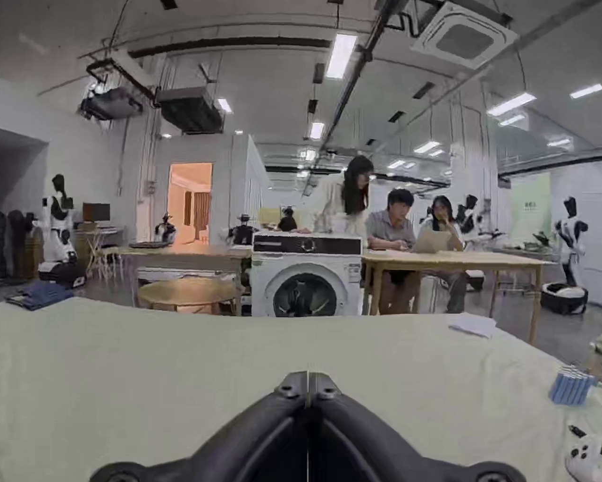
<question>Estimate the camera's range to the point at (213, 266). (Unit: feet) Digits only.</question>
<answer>4.9</answer>
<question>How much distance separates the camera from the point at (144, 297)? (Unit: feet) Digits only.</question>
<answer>4.9</answer>
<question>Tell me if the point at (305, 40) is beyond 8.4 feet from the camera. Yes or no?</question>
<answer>Yes.</answer>
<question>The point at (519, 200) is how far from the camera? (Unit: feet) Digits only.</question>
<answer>13.1</answer>
